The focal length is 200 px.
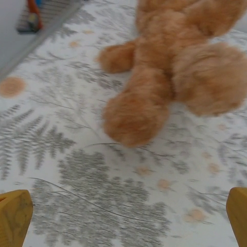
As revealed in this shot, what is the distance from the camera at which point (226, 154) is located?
0.874ft

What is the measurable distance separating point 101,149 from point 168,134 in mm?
93

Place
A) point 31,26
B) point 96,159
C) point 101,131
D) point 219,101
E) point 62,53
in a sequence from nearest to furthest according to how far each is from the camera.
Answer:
point 219,101 < point 96,159 < point 101,131 < point 62,53 < point 31,26

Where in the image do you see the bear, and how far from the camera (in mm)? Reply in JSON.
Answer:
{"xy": [178, 67], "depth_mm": 182}

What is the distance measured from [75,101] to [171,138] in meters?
0.147

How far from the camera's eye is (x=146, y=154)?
259 mm

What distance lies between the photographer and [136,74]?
248 millimetres

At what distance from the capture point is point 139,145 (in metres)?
0.216

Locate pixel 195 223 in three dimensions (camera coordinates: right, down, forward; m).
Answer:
(0.078, 0.110, 0.219)

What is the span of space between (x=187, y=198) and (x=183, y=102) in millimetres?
119

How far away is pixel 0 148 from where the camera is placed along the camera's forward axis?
251mm

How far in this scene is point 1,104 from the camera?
0.935 feet

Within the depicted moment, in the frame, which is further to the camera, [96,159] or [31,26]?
[31,26]

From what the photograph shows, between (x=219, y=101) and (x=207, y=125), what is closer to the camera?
(x=219, y=101)

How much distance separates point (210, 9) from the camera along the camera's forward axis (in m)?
0.254

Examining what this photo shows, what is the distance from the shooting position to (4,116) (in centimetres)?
27.4

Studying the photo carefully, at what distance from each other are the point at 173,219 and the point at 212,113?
0.125 metres

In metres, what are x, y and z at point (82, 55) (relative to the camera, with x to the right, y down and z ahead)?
(-0.071, -0.116, 0.348)
